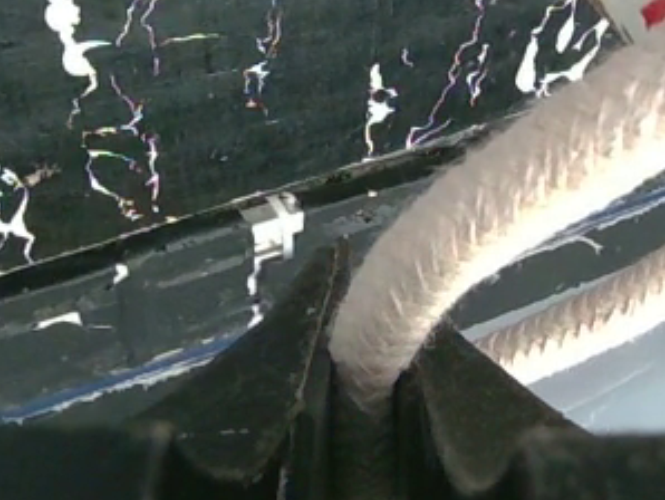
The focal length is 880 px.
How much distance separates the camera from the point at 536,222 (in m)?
0.078

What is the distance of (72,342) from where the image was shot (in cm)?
32.9

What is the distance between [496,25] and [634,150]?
0.239 m

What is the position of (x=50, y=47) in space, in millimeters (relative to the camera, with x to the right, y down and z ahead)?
(-75, -54, 232)

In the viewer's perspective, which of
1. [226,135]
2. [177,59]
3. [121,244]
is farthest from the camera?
[121,244]

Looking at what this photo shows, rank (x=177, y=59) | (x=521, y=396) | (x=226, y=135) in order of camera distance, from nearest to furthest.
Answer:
(x=521, y=396), (x=177, y=59), (x=226, y=135)

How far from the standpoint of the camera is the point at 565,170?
0.075 m

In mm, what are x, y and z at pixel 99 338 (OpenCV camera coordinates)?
(-86, 32, 334)

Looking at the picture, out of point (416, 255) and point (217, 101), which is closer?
point (416, 255)

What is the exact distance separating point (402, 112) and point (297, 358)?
224mm

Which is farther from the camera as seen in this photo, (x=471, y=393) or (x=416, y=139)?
(x=416, y=139)

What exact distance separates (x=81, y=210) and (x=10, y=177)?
0.028 m

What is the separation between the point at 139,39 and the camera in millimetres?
242

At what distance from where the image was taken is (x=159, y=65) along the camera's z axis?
0.251 metres

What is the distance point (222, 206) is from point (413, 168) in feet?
0.259

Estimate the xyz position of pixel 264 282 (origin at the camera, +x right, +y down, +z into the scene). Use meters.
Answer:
(-0.027, 0.012, 0.352)

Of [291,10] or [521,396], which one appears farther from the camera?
[291,10]

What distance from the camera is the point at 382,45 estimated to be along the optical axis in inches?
11.12

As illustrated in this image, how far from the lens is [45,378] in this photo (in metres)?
0.337

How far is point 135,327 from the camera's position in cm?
33.8

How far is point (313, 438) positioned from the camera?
0.074 m

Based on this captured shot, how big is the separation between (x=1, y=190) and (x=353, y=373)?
0.633 feet
